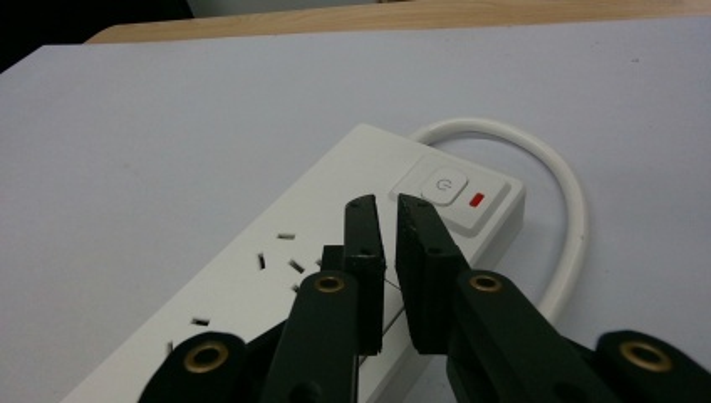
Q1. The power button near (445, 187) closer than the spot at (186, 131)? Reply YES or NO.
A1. YES

